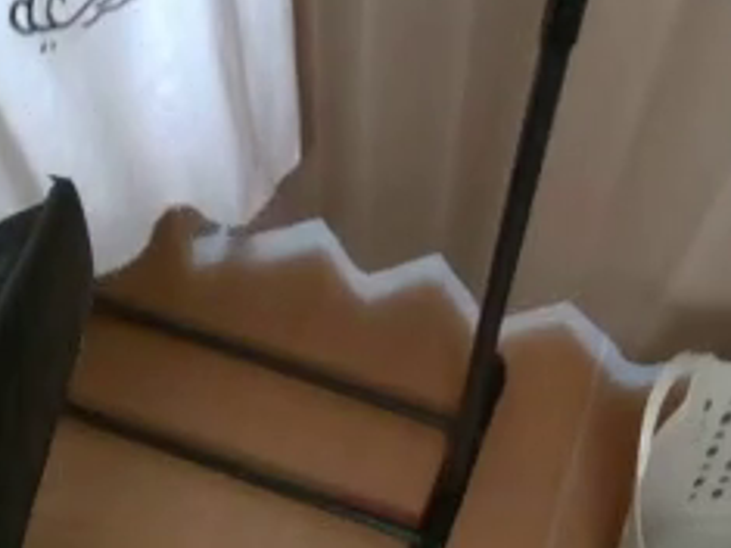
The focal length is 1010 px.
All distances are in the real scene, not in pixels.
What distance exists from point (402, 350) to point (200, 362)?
28.2 centimetres

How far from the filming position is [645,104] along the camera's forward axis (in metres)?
1.12

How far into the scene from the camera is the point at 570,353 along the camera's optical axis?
56.04 inches

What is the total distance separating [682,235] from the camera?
1.19 meters

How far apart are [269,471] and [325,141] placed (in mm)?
429

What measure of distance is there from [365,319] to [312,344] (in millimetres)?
87

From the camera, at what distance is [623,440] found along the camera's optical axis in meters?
1.35

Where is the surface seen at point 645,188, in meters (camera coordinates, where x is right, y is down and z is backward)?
(0.340, -0.102, -1.199)

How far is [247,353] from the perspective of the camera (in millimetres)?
1384

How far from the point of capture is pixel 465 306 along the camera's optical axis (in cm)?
145.4

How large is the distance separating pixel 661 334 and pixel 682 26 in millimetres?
480

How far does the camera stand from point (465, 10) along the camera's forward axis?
3.589ft

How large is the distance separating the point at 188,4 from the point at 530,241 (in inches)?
23.01

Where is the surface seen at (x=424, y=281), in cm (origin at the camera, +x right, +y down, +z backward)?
(9.1, 1.3, -148.3)

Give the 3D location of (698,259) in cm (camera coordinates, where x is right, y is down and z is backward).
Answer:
(40.8, -1.6, -121.0)

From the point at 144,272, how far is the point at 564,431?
2.105ft

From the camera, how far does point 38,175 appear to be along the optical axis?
0.90m

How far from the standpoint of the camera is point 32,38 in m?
0.83
